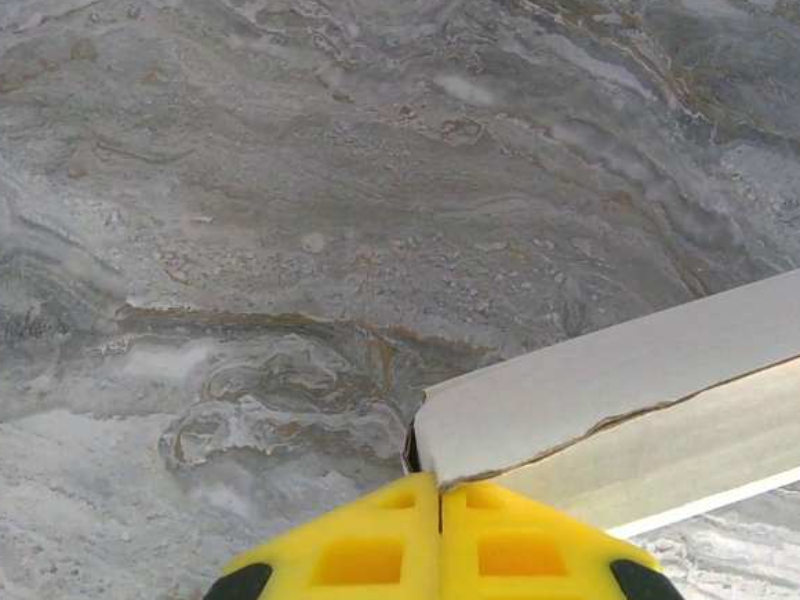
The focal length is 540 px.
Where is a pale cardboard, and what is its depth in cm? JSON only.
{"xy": [668, 415], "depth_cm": 9.3}
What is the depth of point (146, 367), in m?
0.230
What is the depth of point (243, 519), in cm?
21.2
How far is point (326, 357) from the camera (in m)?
0.234
